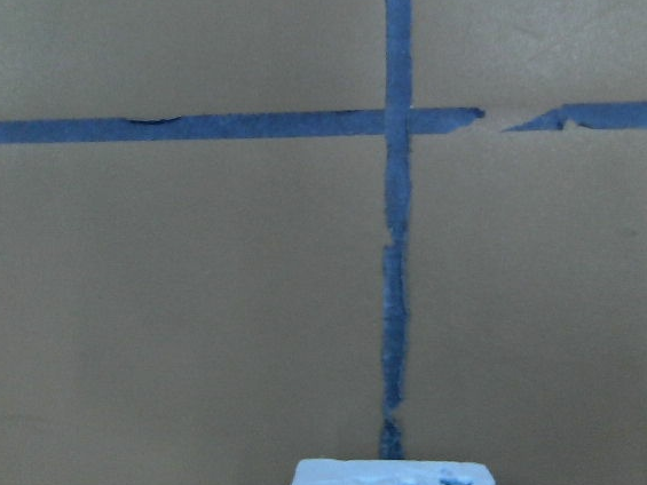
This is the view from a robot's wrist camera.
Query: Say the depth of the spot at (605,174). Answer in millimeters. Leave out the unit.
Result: 185
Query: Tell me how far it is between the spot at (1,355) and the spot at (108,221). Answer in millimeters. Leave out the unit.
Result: 67
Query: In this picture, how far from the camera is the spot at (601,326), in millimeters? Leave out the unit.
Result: 178
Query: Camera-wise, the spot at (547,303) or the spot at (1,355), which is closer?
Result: spot at (547,303)
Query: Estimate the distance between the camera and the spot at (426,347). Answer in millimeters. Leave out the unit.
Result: 186
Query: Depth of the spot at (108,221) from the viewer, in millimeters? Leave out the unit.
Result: 213
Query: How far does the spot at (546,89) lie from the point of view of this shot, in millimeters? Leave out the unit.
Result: 193
